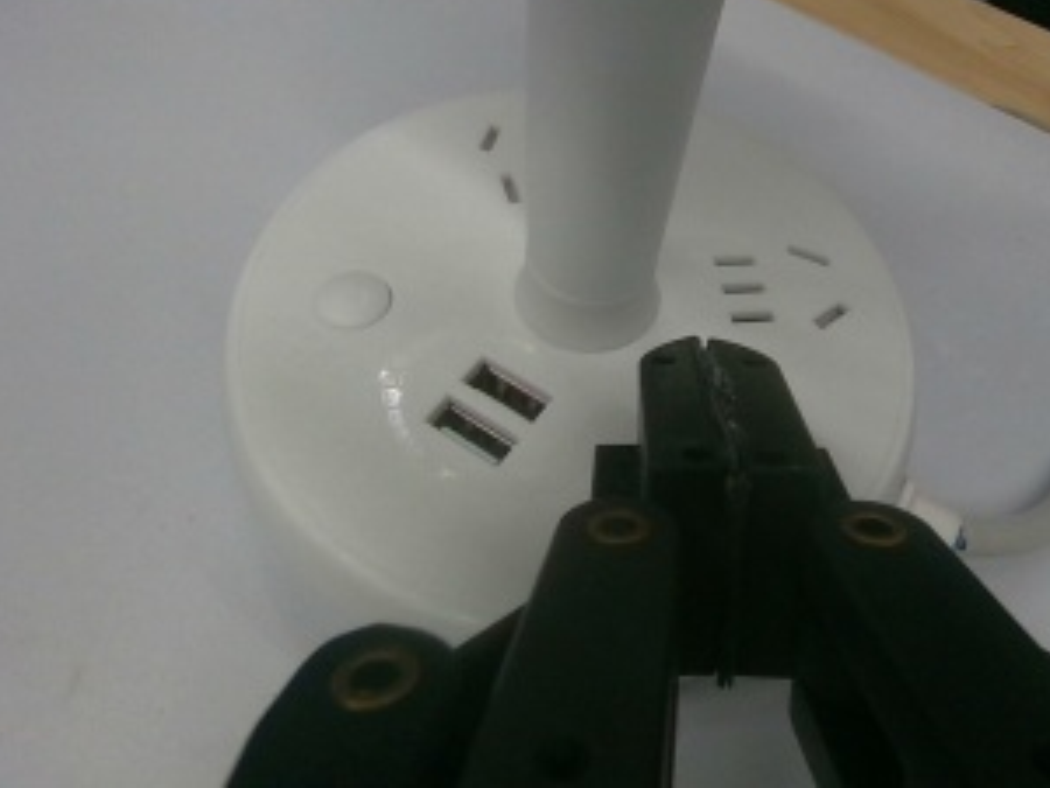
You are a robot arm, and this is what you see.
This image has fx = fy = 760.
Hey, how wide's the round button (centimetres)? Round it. 1 cm wide.
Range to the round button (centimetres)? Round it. Roughly 12 cm from the viewpoint.
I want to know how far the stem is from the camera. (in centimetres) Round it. It's roughly 9 cm from the lens.
